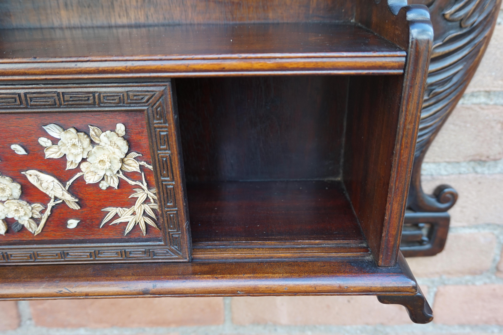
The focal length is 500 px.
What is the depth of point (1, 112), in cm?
34.6
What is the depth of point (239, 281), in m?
0.375
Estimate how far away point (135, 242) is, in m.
0.386
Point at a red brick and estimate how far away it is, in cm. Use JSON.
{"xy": [128, 312], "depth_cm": 58.9}
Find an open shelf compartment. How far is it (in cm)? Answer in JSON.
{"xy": [285, 164], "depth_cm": 50.4}
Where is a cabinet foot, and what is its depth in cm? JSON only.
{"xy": [411, 306], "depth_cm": 39.5}
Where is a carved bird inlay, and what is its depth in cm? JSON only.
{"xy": [51, 187], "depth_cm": 36.9}
